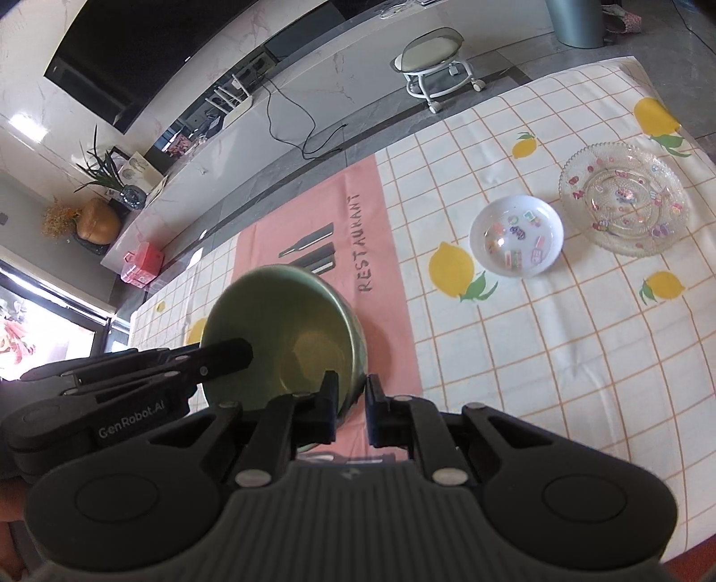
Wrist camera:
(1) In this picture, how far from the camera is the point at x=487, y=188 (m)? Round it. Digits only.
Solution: 0.34
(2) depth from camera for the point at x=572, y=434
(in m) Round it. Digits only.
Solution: 0.21
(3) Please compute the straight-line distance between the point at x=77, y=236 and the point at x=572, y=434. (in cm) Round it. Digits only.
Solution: 268
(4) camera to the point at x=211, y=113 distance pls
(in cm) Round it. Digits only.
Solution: 141
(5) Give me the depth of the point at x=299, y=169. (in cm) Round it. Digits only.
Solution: 135
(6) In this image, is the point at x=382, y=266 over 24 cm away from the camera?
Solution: yes
